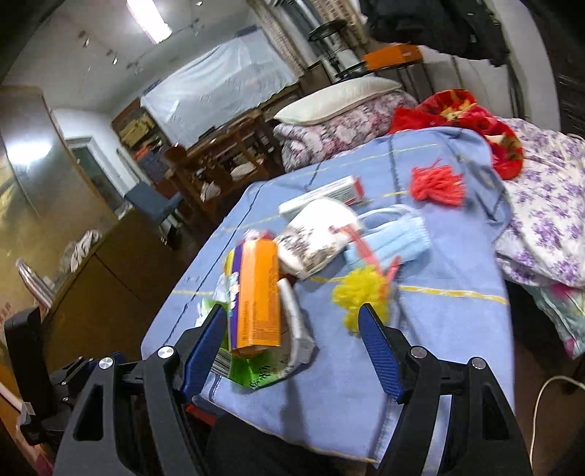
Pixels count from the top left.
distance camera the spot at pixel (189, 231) ~2.482 m.
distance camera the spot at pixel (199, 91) ~2.273 m.
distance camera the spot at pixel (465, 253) ~0.154 m.
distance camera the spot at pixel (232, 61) ~2.199 m.
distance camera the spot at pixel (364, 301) ~0.138 m.
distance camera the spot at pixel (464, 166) ~0.316 m.
